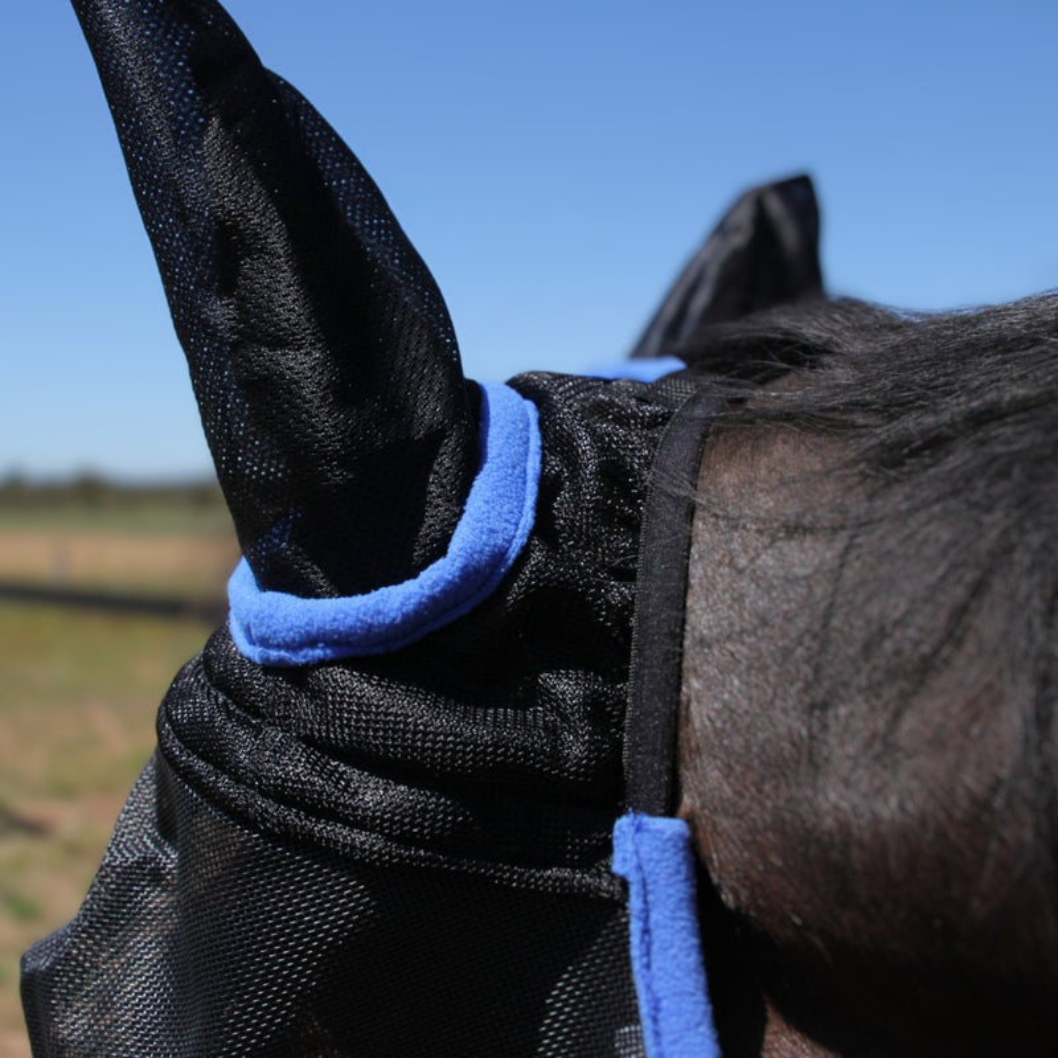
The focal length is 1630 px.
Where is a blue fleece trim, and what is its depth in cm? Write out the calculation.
Position in the image: (426, 590)
Edge pixels: (259, 664), (537, 468)
Size in pixels = √((537 - 259)² + (664 - 468)²) = 340 px
Physical size ≈ 13.0 cm
Depth = focal length × physical size / size in pixels = 1630 × 13.0 / 340 = 62.3 cm
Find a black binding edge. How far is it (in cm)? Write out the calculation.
Position in the image: (664, 610)
Edge pixels: (644, 812), (696, 392)
Size in pixels = √((696 - 644)² + (812 - 392)²) = 423 px
Physical size ≈ 15.7 cm
Depth = focal length × physical size / size in pixels = 1630 × 15.7 / 423 = 60.5 cm
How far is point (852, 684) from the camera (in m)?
0.56
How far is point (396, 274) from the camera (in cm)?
64.4
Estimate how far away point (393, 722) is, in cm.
60.6
